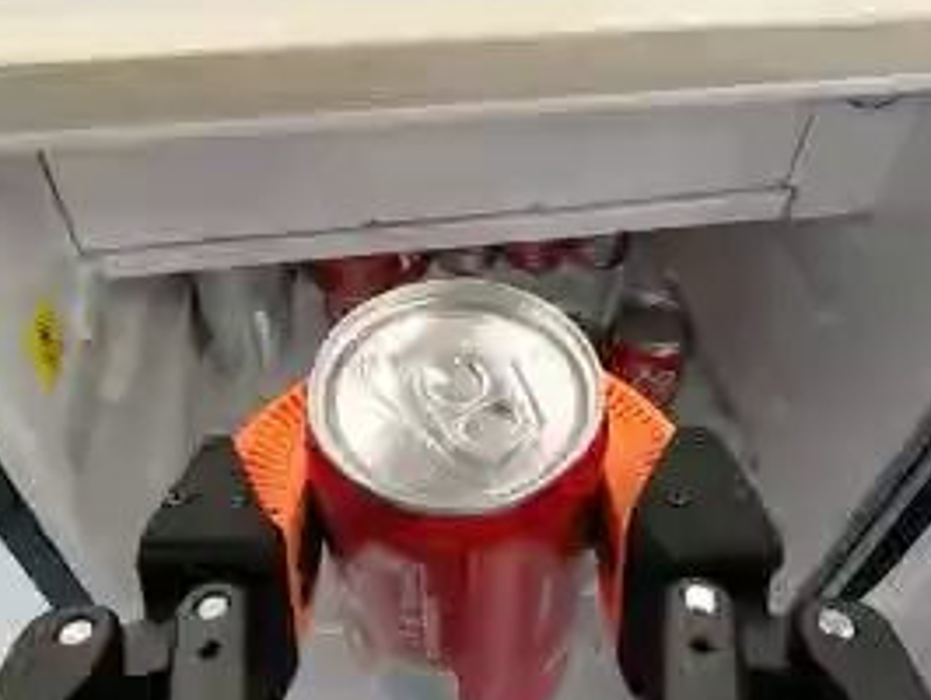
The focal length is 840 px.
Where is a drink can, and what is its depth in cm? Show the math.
Position in the image: (453, 386)
Edge pixels: (323, 516), (586, 516)
Apparent size = 586 - 323 = 263 px
True size: about 4.8 cm
Depth = focal length * true size / apparent size = 840 * 4.8 / 263 = 15.3 cm
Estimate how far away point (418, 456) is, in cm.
14.6
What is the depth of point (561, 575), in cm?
16.6
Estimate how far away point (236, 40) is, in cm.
21.6
